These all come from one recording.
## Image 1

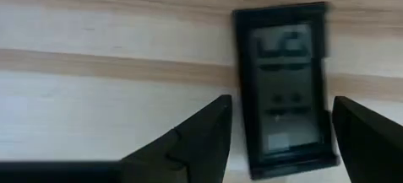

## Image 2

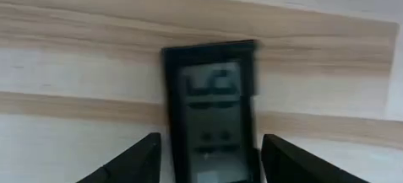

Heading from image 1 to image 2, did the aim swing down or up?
Up.
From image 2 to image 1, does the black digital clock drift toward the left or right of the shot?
Right.
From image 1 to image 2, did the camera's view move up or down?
Up.
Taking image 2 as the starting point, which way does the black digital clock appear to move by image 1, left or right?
Right.
